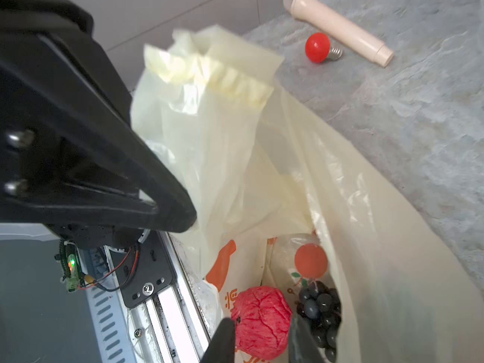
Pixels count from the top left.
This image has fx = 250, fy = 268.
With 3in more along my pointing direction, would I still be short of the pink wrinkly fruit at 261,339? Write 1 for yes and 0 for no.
1

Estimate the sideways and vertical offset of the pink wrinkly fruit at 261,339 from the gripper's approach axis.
0.1in right, then 6.2in down

